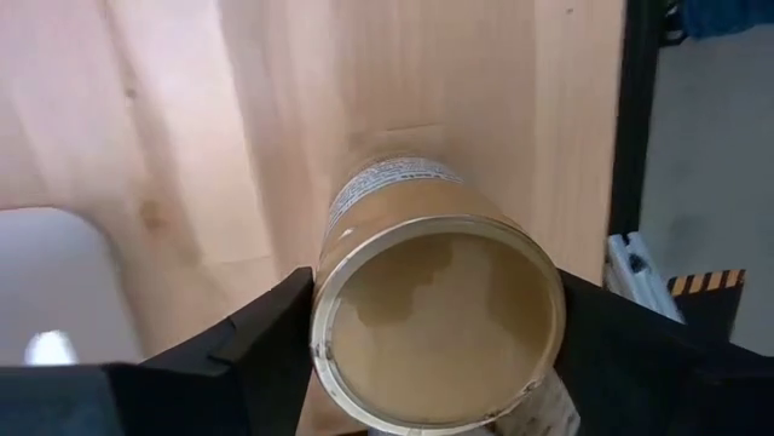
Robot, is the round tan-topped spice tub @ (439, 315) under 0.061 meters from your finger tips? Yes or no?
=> yes
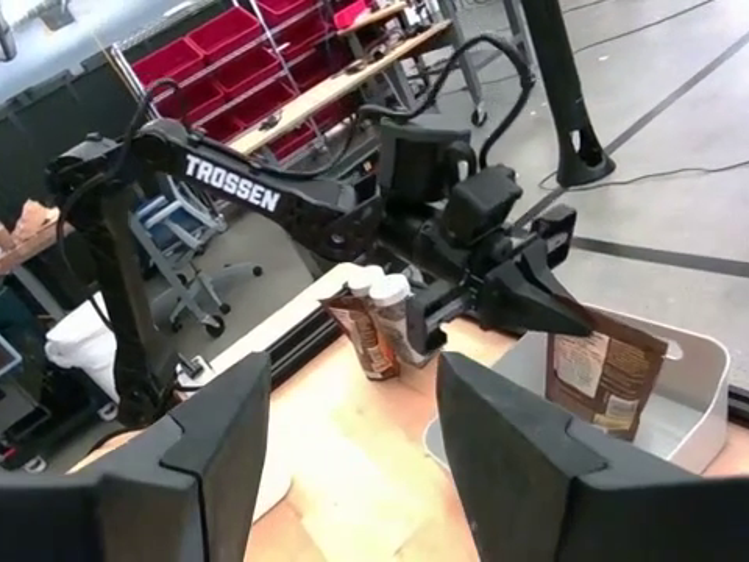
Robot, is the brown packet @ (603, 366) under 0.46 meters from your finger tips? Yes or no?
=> yes
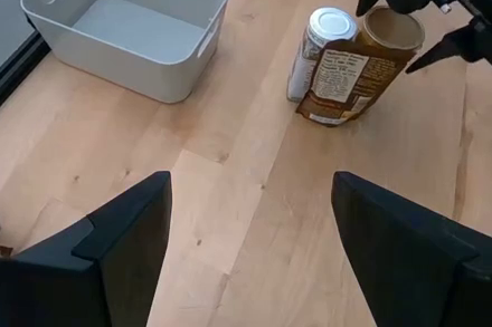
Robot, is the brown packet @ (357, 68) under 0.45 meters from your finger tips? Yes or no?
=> yes
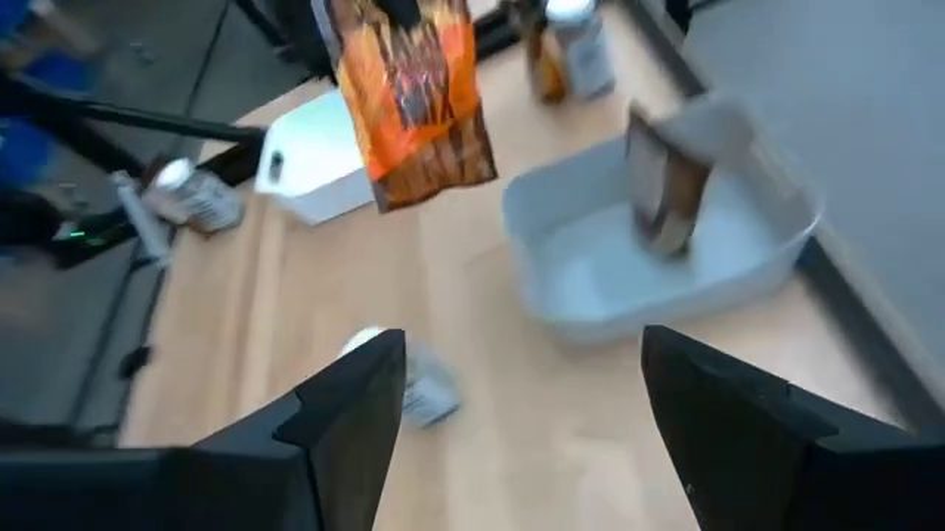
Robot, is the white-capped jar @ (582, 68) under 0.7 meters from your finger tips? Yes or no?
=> yes
